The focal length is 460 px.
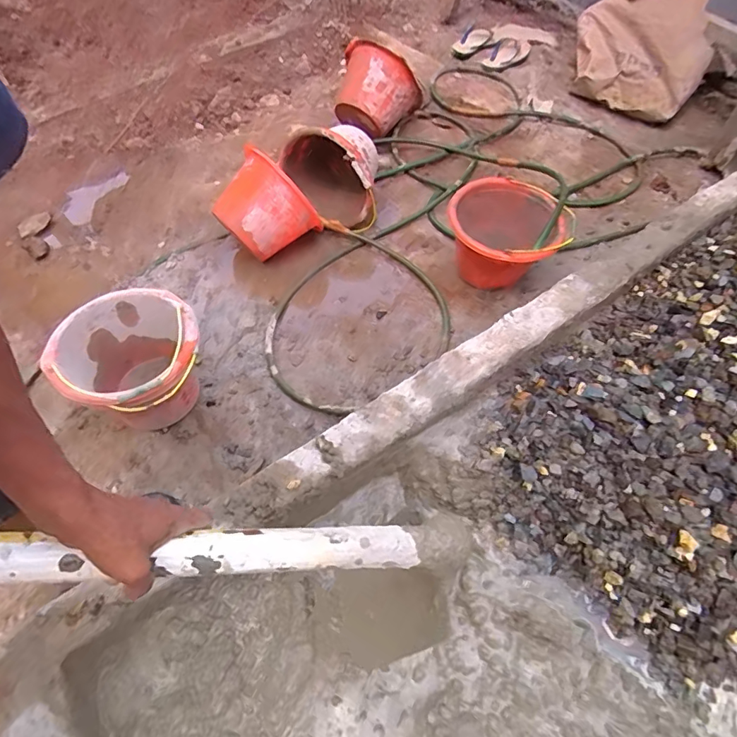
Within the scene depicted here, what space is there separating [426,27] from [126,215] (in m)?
1.339

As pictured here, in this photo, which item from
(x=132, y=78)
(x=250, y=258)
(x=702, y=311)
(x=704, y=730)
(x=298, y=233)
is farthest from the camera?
(x=132, y=78)

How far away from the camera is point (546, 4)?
5.984ft

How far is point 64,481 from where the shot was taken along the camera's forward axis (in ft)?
1.124

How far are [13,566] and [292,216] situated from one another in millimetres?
929

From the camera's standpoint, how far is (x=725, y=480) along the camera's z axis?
2.446 ft

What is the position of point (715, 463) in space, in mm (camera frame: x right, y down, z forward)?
(564, 154, 751)

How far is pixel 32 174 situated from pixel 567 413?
165.6cm

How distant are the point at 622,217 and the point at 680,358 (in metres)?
0.634

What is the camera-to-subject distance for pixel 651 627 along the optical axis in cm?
70.0

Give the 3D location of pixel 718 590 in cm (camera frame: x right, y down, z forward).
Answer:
(52.7, 33.4, 69.6)

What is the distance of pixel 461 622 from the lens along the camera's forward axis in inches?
28.30

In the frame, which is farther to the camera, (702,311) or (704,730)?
(702,311)

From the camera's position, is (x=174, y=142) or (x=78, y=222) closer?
(x=78, y=222)

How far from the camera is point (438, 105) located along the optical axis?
1.571 metres

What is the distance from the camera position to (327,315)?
117.2 cm

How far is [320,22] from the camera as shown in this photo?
180.0 cm

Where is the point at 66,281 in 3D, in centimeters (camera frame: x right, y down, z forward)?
(-81.8, -23.6, 125.0)

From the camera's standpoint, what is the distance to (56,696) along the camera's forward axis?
56.4 centimetres

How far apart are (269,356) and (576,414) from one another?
2.194ft

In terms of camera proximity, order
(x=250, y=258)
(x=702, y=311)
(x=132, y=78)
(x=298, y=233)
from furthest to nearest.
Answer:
1. (x=132, y=78)
2. (x=250, y=258)
3. (x=298, y=233)
4. (x=702, y=311)

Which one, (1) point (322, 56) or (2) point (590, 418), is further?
(1) point (322, 56)

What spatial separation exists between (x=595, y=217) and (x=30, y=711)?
5.269 ft
